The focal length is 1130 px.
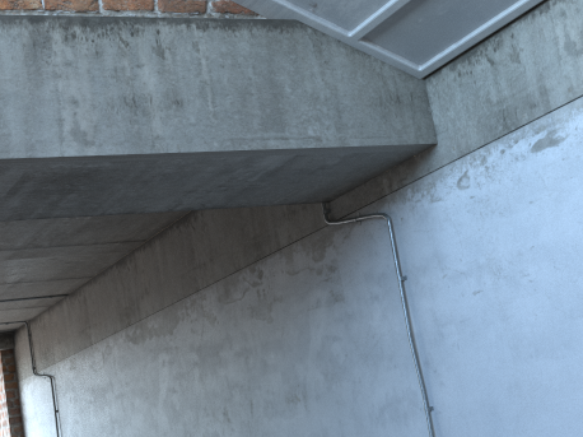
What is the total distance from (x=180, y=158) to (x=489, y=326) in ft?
5.59

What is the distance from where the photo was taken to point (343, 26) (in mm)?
5658

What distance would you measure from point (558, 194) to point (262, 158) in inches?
53.8

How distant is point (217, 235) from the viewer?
809 centimetres

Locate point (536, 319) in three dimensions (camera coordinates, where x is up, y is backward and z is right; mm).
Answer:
(-459, -5301, 1105)

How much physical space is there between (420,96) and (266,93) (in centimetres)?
89

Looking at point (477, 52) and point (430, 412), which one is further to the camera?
point (430, 412)

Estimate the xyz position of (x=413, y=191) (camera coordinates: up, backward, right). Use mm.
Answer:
(140, -6052, 631)

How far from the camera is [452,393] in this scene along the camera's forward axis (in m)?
5.86

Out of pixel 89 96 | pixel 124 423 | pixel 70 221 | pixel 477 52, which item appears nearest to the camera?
pixel 89 96

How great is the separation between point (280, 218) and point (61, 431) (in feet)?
17.3

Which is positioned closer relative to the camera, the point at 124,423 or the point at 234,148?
the point at 234,148

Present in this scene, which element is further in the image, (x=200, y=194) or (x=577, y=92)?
(x=200, y=194)

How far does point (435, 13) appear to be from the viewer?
541 cm

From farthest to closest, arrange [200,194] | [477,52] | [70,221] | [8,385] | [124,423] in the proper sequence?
[8,385] → [124,423] → [70,221] → [200,194] → [477,52]

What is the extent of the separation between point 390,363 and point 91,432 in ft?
17.0

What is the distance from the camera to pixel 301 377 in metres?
7.17

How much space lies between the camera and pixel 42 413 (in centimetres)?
1204

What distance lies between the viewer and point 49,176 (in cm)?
511

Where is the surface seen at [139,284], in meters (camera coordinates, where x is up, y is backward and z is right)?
(-0.56, -9.42, -1.28)

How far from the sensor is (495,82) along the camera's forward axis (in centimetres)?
545

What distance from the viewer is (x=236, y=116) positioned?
5.32 meters

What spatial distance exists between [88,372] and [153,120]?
6025mm
